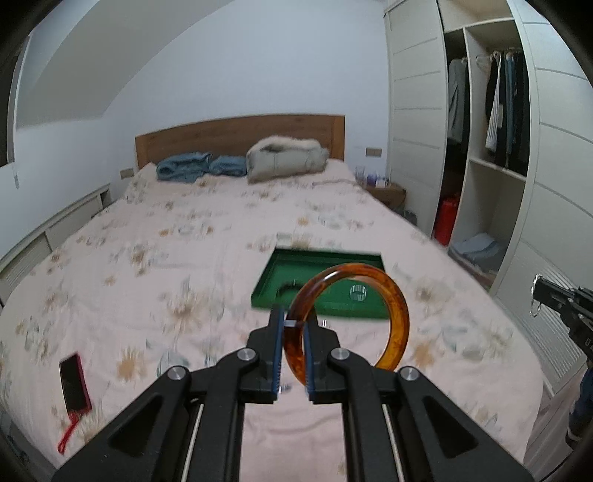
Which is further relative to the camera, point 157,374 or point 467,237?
point 467,237

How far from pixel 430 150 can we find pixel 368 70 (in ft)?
3.226

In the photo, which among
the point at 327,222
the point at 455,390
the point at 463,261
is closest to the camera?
the point at 455,390

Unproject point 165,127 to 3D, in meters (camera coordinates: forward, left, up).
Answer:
(1.558, 1.122, 1.071)

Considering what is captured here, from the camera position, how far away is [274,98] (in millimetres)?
1589

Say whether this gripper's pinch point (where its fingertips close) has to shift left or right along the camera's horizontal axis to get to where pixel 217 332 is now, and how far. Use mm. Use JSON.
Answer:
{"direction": "left", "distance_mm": 149}

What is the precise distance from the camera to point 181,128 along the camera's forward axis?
156.3 cm

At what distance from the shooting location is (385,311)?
0.425m

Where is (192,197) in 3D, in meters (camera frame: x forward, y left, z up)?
(1.253, 0.606, 0.315)

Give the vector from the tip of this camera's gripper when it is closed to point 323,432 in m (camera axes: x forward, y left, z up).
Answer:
(0.116, -0.043, -0.228)

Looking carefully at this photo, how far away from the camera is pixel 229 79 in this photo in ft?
4.762

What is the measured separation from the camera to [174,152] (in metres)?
1.645

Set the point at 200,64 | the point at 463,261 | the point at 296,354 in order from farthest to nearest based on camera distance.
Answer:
1. the point at 200,64
2. the point at 463,261
3. the point at 296,354

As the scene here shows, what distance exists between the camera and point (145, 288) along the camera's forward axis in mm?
517

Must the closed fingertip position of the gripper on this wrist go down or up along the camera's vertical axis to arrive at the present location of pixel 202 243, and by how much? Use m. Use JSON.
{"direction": "up", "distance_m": 0.056}

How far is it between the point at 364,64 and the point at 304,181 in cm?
136.9

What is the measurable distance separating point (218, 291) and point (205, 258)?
0.559 ft

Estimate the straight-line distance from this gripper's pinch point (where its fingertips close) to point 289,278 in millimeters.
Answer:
445

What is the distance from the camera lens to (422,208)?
157.5 cm

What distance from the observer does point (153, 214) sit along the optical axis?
3.373 feet

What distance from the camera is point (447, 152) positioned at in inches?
47.73

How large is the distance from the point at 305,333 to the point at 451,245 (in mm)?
1691

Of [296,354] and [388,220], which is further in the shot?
[388,220]

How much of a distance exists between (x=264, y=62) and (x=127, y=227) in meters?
1.650

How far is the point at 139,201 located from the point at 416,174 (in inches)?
82.19

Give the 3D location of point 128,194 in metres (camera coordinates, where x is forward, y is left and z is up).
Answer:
(1.304, 1.208, 0.406)

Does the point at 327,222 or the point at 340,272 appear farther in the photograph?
the point at 327,222
